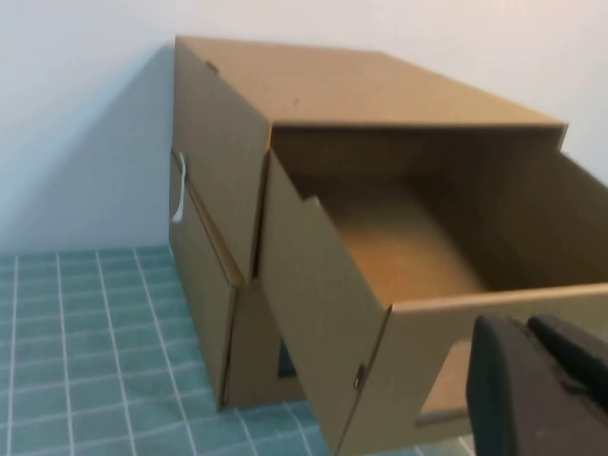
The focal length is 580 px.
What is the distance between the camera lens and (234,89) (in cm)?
44.0

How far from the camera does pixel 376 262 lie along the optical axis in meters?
0.488

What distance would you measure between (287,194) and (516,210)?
23.6 cm

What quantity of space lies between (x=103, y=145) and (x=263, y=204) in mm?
343

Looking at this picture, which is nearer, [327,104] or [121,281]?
[327,104]

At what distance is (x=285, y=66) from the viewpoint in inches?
21.51

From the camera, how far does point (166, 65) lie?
0.647 m

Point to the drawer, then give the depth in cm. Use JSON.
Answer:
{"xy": [313, 313], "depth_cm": 34.8}

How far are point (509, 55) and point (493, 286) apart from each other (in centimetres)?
42.9

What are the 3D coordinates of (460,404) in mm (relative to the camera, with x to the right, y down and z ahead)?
(99, 109, 373)

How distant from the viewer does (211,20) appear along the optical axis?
63.6cm

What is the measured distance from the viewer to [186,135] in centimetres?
61.8

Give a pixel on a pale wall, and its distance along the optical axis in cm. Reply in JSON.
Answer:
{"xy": [85, 123], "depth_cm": 65.5}

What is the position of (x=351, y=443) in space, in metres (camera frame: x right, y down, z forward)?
(0.026, 0.120, 0.334)

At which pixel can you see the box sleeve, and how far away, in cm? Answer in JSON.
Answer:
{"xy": [361, 85], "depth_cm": 50.7}

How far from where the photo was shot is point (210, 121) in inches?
20.27

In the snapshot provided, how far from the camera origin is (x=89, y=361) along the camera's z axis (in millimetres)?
564

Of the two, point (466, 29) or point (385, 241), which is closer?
point (385, 241)

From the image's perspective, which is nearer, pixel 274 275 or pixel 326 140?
pixel 274 275

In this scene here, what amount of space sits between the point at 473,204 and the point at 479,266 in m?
0.081
